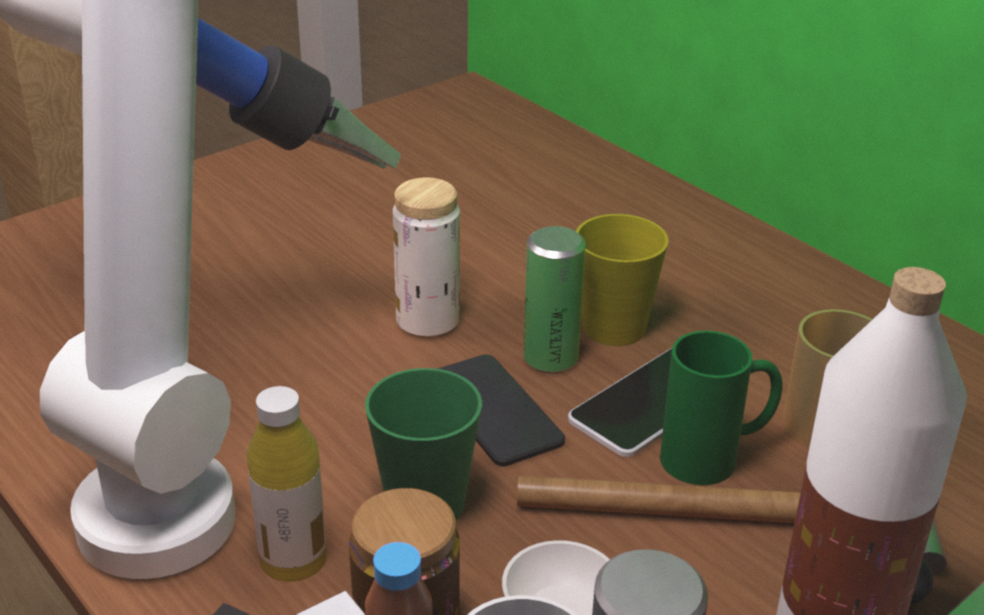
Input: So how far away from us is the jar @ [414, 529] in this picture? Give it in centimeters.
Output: That's 89 cm.
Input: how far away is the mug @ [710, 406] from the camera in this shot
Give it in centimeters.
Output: Its depth is about 103 cm.
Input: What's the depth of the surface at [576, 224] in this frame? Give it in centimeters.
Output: Estimated at 144 cm.
